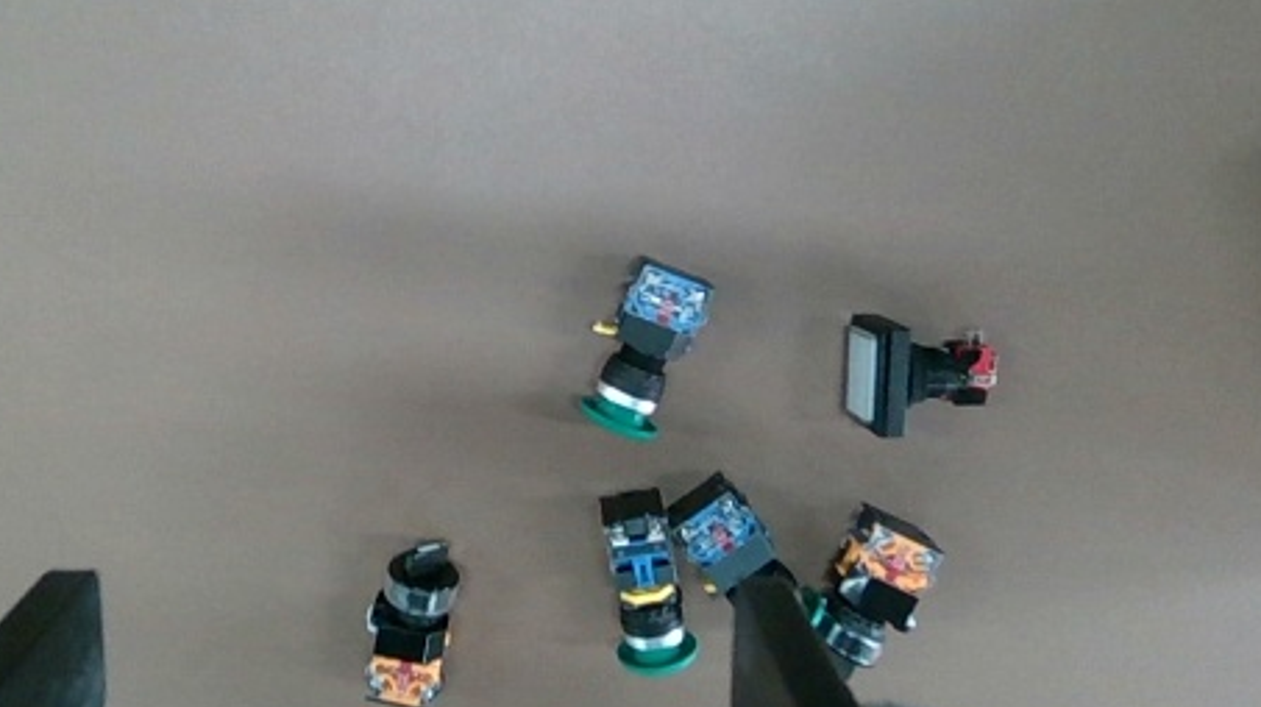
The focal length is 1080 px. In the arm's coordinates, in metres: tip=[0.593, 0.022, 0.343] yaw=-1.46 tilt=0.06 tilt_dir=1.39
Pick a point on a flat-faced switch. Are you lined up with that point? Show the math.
Flat-faced switch: pixel (911, 371)
Spot straight below the gripper: (510, 265)
Gap right in the image: about 0.182 m
Gap up in the image: about -0.047 m
Image right, in the arm's axes = (cos(yaw), sin(yaw)) = (cos(-1.46), sin(-1.46)) = (0.111, -0.994)
Image up, in the arm's axes = (-sin(yaw), cos(yaw)) = (0.994, 0.111)
Move = gap right * image right + gap up * image up = 0.182 * (0.111, -0.994) + (-0.047) * (0.994, 0.111) = (-0.027, -0.186) m
Goal = tip + move = (0.593, 0.022) + (-0.027, -0.186) = (0.566, -0.164) m
Distance to move = sqrt((-0.027)^2 + (-0.186)^2) = 0.188 m
Lined up (within 0.02 m)? 0.188 >= 0.02, so no
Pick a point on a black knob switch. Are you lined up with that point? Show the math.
Black knob switch: pixel (407, 622)
Spot straight below the gripper: (510, 265)
Gap right in the image: about -0.051 m
Gap up in the image: about -0.166 m
Image right, in the arm's axes = (cos(yaw), sin(yaw)) = (cos(-1.46), sin(-1.46)) = (0.111, -0.994)
Image up, in the arm's axes = (-sin(yaw), cos(yaw)) = (0.994, 0.111)
Move = gap right * image right + gap up * image up = -0.051 * (0.111, -0.994) + (-0.166) * (0.994, 0.111) = (-0.171, 0.032) m
Goal = tip + move = (0.593, 0.022) + (-0.171, 0.032) = (0.422, 0.054) m
Distance to move = sqrt((-0.171)^2 + 0.032^2) = 0.174 m
Lined up (within 0.02 m)? 0.174 >= 0.02, so no
